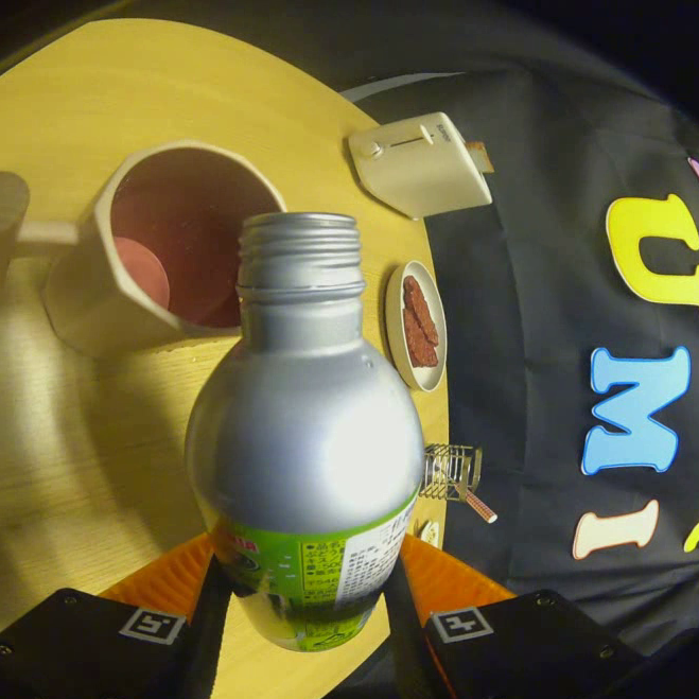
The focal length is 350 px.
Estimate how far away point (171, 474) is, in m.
0.213
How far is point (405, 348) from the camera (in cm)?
43.9
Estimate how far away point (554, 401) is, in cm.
64.3
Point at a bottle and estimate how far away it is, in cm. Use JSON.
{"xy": [303, 424], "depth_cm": 7.0}
